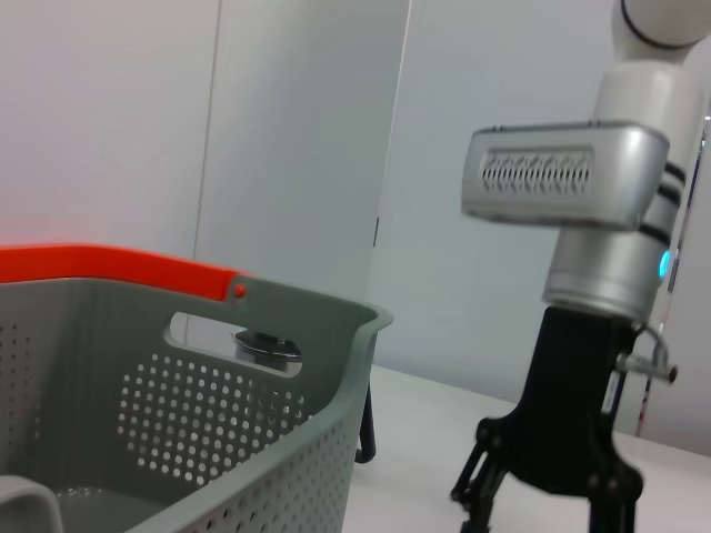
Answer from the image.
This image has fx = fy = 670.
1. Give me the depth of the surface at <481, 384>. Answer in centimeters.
approximately 93.0 cm
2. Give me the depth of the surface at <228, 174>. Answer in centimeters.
approximately 64.7 cm
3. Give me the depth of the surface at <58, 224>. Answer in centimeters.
approximately 48.3 cm
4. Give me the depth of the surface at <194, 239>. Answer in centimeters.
approximately 62.1 cm
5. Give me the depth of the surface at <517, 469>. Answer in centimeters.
approximately 41.1 cm
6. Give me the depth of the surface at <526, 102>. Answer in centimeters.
approximately 88.7 cm
